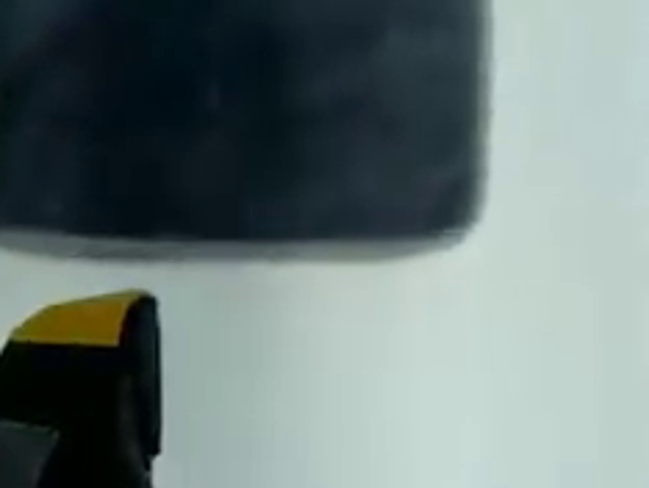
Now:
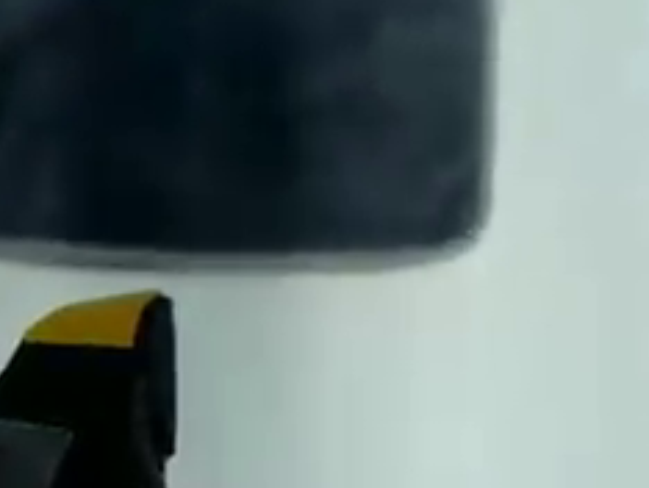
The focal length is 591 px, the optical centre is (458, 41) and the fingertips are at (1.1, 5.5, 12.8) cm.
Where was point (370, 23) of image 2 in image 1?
[371, 36]
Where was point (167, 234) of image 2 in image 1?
[173, 228]
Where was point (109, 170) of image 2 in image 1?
[116, 172]
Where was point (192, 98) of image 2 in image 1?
[202, 104]
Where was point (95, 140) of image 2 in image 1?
[110, 140]
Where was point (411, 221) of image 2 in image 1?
[407, 214]
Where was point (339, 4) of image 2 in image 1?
[342, 17]
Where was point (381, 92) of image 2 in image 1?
[381, 102]
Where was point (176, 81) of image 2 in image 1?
[188, 88]
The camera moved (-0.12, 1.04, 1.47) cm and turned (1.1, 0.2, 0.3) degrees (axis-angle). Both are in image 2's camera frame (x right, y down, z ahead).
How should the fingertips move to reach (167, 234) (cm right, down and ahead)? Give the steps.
In image 1: (173, 228)
Lens distortion: too large to triangulate
Estimated depth: about 23.8 cm
Right of the camera: about -13.4 cm
Down from the camera: about 8.9 cm
Offset = (right, down, depth) - fingertips = (-13.4, 8.9, 23.8) - (1.1, 5.5, 12.8) = (-14.5, 3.4, 11.0) cm
Between the fingers? no
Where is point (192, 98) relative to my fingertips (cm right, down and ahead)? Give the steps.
In image 1: (202, 104)
Lens distortion: significant, but it mostly cancels in the depth
Without the rotation = (202, 104) rotated by (-1.1, -0.2, -0.3) degrees = (199, 117)
Disparity in y = 117 - 98 = 19 px
Pixels from centre = 117 - 41 = 76 px
Depth = (focal length * move down - pixels from centre * move ahead) / disparity = (591 * 1.04 - 76 * 1.47) / 19 = (614.64 - 111.72) / 19 = 502.92 / 19 = 26.5 cm
Right of the camera: about -12.9 cm
Down from the camera: about 2.8 cm
Offset = (right, down, depth) - fingertips = (-12.9, 2.8, 26.5) - (1.1, 5.5, 12.8) = (-14.0, -2.7, 13.7) cm
Between the fingers? no
